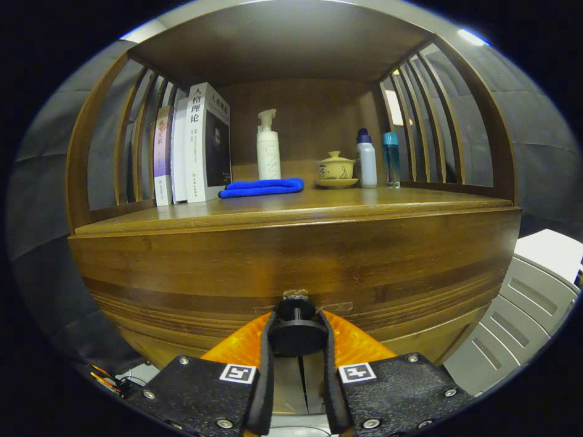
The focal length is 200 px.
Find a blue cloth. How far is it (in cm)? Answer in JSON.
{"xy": [273, 186], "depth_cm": 32.7}
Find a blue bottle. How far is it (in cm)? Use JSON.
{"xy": [388, 137], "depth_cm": 36.0}
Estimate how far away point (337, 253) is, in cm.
13.4
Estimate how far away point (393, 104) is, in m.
0.381
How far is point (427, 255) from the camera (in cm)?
13.5
